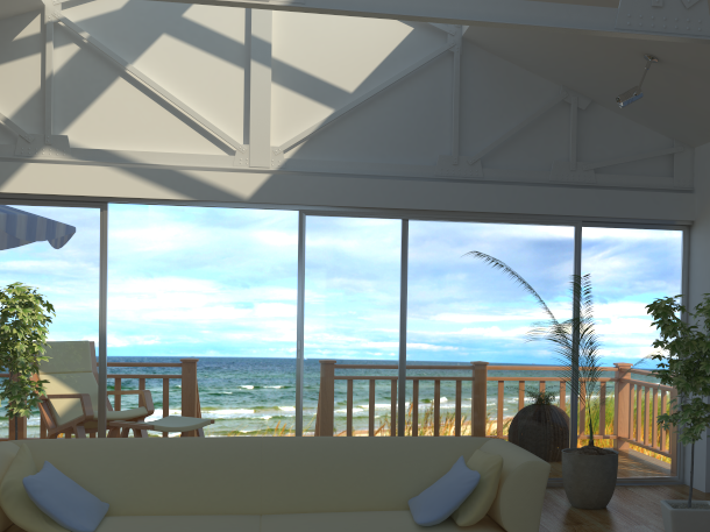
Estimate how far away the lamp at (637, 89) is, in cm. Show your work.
Endpoints: (655, 56), (620, 108)
Real size ≈ 39.0 cm
Size in pixels = sqrt((655 - 620)^2 + (108 - 56)^2) = 63 px
Focal length ≈ 1030 px
Distance from the camera = focal length * real size / size in pixels = 1030 * 39.0 / 63 = 637.6 cm
